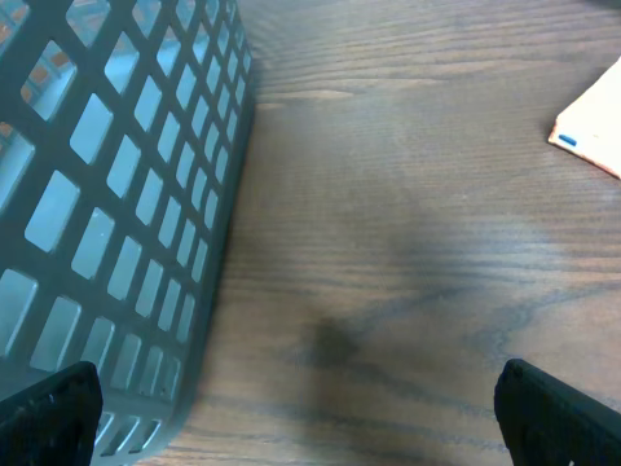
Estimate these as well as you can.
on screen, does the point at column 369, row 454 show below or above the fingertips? Below.
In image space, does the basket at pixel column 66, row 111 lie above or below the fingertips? Above.
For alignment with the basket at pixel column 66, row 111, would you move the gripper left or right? Left.
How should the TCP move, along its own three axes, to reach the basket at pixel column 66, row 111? 7.5 cm left, then 4.8 cm up, then 7.0 cm forward.
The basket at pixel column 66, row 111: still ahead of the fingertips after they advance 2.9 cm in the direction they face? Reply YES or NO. YES.
